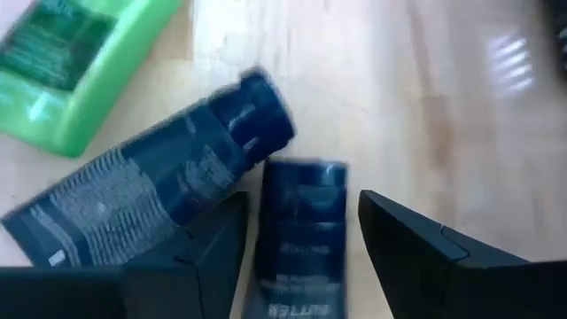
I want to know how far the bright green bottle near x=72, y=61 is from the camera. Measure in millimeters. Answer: In this image, the depth of the bright green bottle near x=72, y=61 is roughly 88 millimeters.
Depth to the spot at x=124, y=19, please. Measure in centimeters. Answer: The estimated depth of the spot at x=124, y=19 from the camera is 9.4 centimeters.
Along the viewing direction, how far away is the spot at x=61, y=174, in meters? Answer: The camera is separated from the spot at x=61, y=174 by 0.107 meters.
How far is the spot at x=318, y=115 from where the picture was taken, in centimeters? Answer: From the lens, the spot at x=318, y=115 is about 12.0 centimeters away.
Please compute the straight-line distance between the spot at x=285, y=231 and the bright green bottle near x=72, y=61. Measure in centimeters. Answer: Going straight from the spot at x=285, y=231 to the bright green bottle near x=72, y=61 covers 8.4 centimeters.
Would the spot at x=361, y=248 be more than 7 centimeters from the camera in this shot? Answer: yes
